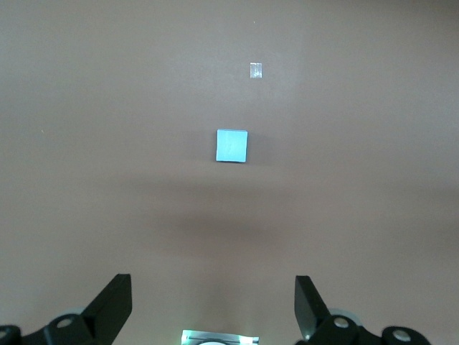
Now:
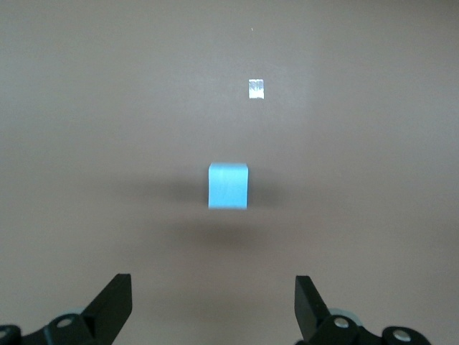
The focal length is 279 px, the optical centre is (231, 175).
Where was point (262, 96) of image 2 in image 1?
[260, 76]
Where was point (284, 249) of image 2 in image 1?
[274, 200]
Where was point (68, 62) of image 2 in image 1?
[107, 44]
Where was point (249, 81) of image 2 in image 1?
[251, 64]
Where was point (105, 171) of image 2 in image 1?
[134, 133]
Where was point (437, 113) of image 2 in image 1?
[399, 95]
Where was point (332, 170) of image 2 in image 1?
[314, 138]
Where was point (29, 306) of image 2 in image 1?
[72, 239]
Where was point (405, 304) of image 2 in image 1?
[369, 248]
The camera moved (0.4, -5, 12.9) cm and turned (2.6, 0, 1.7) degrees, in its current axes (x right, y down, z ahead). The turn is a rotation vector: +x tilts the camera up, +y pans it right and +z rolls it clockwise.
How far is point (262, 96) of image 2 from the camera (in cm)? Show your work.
Same point in image 1: (260, 76)
Lens distortion: small
Without the rotation = (260, 76) rotated by (-2.6, 0, -1.7) degrees = (257, 89)
Shift in y = 89 − 96 = -7 px, too small to triangulate
Depth ≈ 46.0 cm
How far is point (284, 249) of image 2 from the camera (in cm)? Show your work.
Same point in image 1: (274, 200)
Lens distortion: small
Without the rotation = (274, 200) rotated by (-2.6, 0, -1.7) degrees = (275, 212)
Shift in y = 212 − 249 = -37 px
Pixels from centre = 212 − 175 = 37 px
Depth = (focal length × move down − pixels from centre × move ahead) ÷ shift = (279 × (-5) − 37 × 12.9) ÷ (-37) = (-1395 − 477.3) ÷ (-37) = -1872.3 ÷ (-37) = 50.6 cm
